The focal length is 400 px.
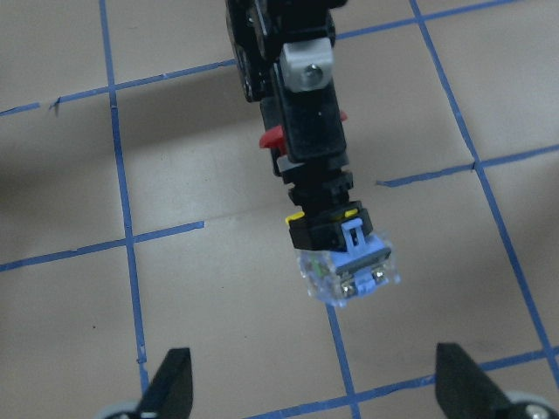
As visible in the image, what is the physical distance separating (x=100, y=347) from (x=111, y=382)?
0.146 feet

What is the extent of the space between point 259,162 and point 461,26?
373mm

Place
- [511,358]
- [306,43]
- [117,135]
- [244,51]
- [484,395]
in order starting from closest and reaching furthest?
[484,395] → [306,43] → [244,51] → [511,358] → [117,135]

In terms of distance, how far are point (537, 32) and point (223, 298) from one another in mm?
598

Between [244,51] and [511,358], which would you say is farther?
[511,358]

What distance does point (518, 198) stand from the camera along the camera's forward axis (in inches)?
20.80

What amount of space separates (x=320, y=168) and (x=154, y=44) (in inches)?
18.58

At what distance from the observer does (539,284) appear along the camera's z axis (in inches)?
19.52

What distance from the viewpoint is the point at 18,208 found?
0.57m

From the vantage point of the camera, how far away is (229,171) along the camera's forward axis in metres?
0.56

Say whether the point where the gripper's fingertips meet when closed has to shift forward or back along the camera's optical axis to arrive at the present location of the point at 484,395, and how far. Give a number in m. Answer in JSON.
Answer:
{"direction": "back", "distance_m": 0.048}

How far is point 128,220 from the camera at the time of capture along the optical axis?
1.811 feet

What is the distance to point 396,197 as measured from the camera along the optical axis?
1.767 feet

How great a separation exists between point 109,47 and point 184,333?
0.46m

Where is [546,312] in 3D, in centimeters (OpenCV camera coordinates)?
(31.7, 12.9, 48.6)

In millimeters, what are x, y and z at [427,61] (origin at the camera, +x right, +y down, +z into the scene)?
(211, -215, 596)

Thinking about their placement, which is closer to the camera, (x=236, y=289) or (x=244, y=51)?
(x=244, y=51)

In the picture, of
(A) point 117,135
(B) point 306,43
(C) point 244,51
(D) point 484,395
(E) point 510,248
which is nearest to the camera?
(D) point 484,395

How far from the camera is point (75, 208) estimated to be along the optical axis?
562 millimetres

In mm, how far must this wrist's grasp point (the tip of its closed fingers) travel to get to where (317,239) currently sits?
149

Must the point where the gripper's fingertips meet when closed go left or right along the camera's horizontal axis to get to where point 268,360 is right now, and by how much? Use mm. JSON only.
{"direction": "left", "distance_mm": 30}

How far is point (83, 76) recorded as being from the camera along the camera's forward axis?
24.61 inches

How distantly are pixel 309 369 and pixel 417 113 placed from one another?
37.5 centimetres

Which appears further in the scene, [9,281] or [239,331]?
[9,281]

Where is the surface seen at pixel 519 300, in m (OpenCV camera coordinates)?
(0.287, 0.115, 0.492)

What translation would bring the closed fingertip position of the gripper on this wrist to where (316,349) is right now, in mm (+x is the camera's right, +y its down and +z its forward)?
(28, 113, 330)

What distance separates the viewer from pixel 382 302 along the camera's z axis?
19.72 inches
